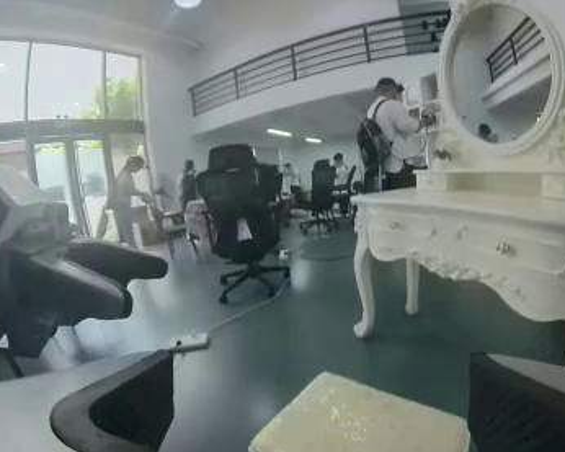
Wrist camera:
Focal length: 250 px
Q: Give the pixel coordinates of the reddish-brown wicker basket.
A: No reddish-brown wicker basket in view, so I can't say.
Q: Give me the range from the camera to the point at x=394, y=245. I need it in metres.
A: 0.8 metres
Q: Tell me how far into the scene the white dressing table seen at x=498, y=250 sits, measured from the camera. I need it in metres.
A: 0.5 metres
